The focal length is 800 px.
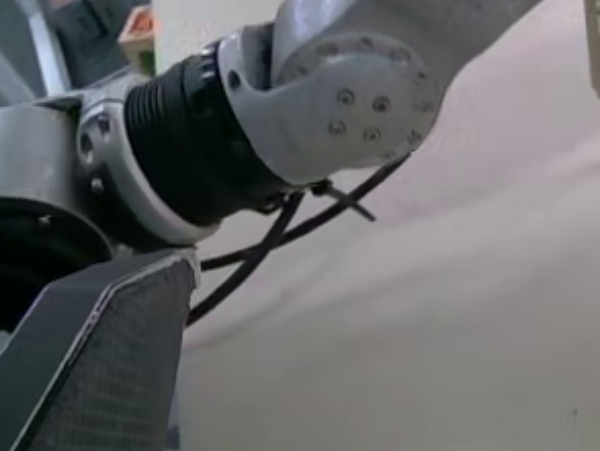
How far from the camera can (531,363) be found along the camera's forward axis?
296mm

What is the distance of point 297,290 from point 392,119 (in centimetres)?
12.7

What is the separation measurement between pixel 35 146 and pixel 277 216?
0.421ft

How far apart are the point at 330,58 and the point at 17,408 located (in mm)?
193

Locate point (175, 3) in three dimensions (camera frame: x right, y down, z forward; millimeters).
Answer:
(-81, -147, 553)

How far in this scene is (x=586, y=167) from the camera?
1.131 feet

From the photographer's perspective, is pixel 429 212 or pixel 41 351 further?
pixel 429 212

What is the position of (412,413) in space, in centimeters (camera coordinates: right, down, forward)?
(4.3, 7.1, 30.2)

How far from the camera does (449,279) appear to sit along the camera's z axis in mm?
334

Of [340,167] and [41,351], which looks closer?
[41,351]

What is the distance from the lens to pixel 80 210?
0.289 meters

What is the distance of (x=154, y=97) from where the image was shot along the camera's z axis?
0.932 ft

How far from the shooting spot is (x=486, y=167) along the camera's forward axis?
36.5 cm

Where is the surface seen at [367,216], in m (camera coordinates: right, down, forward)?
(0.031, -0.004, 0.370)

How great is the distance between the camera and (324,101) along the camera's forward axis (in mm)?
252

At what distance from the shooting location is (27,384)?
0.069m

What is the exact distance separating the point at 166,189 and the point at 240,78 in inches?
1.91

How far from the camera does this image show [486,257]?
0.335m

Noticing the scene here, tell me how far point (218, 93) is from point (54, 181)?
65 millimetres
